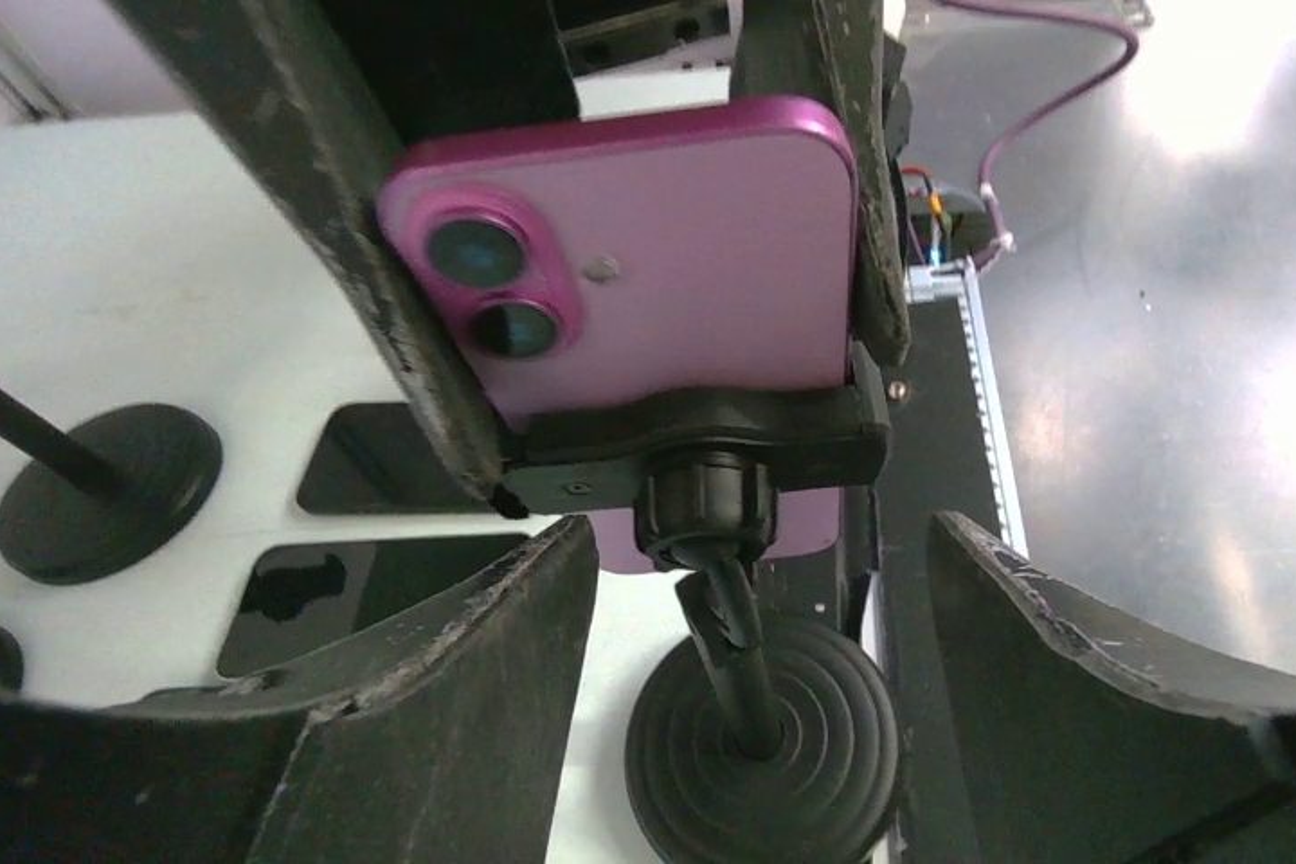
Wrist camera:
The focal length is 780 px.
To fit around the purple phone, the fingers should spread 6.7 cm.
